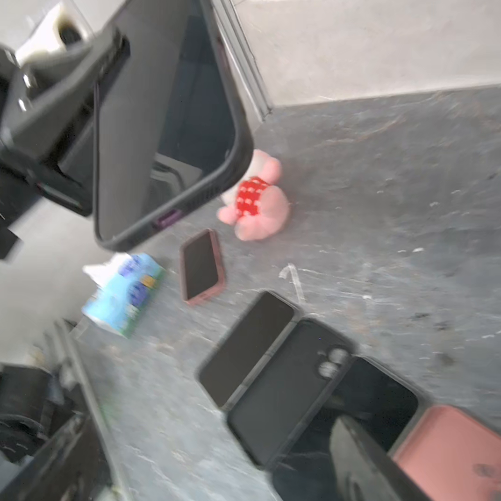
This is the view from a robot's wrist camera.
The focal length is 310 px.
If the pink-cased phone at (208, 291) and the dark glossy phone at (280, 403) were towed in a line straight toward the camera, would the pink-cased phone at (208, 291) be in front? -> no
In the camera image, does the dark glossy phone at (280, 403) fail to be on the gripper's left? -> yes
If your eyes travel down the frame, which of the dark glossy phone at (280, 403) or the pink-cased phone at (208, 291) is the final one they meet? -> the dark glossy phone
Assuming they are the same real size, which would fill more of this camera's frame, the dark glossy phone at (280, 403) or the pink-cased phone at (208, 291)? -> the dark glossy phone
